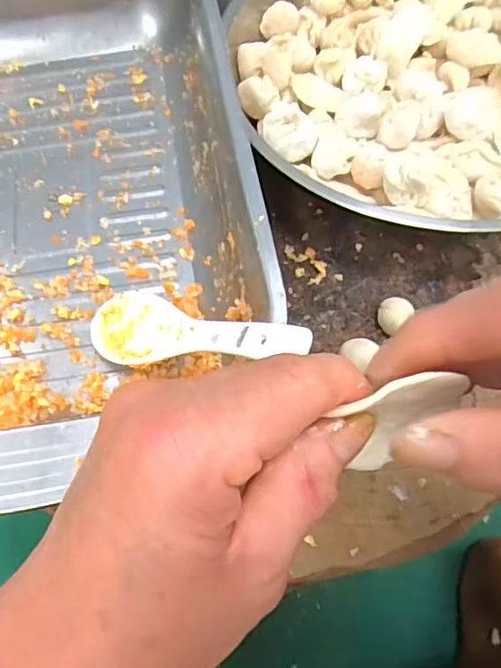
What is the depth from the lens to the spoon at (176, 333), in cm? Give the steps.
Opposite edges: (89, 331), (311, 332)
Actual size across the line of sight ≈ 10.7 cm
Size in pixels = √((311 − 89)² + (332 − 331)²) = 222 px
Focal length ≈ 530 px
Depth = focal length × actual size ÷ size in pixels = 530 × 10.7 ÷ 222 = 25.5 cm
